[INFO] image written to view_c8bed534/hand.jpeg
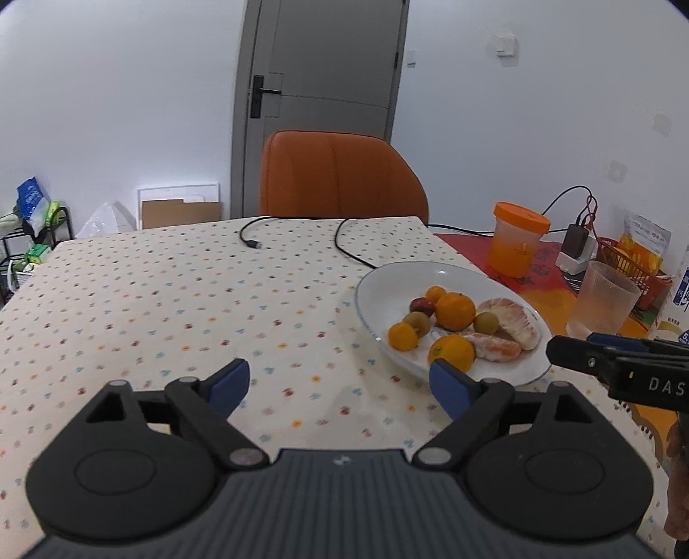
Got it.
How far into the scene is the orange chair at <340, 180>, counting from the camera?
29.6 in.
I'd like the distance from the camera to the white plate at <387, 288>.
13.6 in.
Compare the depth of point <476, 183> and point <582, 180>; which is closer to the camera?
Point <582, 180>.
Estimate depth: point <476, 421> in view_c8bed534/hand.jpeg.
2.8 in.
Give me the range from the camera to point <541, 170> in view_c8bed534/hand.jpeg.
32.8 in.
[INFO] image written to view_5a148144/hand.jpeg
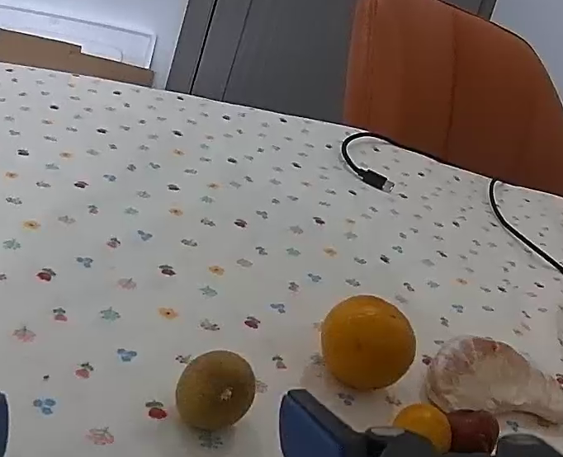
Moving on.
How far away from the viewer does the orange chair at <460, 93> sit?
31.0 in.
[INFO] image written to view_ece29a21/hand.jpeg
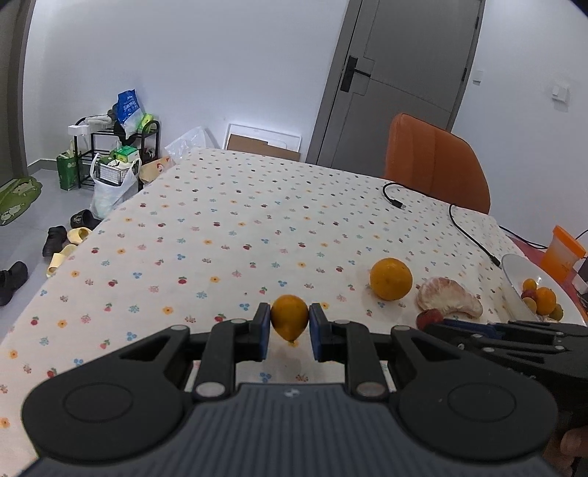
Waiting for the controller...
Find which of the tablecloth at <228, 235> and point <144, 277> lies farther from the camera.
The tablecloth at <228, 235>.
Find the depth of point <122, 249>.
8.2 in.
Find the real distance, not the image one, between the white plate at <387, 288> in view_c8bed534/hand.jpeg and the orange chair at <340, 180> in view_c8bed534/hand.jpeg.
19.1 in.
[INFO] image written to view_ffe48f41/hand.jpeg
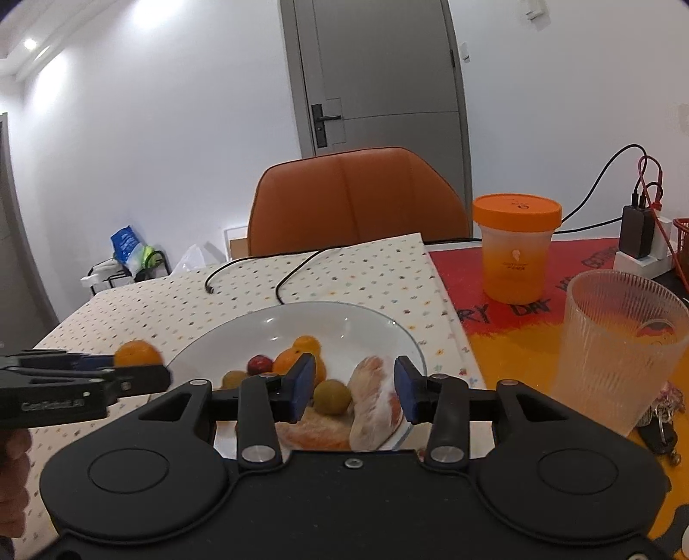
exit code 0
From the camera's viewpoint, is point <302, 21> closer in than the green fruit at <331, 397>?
Nope.
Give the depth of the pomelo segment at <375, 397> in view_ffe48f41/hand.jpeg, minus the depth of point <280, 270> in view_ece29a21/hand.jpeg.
-2.2 in.
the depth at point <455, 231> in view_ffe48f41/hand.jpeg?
26.8 in.
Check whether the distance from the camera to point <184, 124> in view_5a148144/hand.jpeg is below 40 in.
Yep.
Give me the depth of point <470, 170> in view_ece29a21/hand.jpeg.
27.4 in.
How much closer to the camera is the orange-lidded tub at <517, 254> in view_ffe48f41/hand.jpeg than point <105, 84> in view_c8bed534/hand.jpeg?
29.5 in.
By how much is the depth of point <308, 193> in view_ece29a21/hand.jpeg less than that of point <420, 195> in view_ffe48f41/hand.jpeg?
11.6 in.
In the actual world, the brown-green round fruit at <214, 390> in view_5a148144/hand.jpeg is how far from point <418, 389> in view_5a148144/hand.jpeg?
4.5 in.
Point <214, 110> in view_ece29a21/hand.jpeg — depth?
59.6 in.
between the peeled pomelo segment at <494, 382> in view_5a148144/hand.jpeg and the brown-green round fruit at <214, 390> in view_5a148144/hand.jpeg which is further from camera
The peeled pomelo segment.
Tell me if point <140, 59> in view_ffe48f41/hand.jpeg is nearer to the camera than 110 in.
Yep.
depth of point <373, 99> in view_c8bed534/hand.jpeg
61.9 in.
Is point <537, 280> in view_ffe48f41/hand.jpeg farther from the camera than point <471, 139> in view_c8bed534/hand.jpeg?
Nope.
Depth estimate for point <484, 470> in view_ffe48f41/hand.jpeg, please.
1.9 in.
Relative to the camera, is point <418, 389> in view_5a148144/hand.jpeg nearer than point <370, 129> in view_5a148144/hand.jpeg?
Yep.
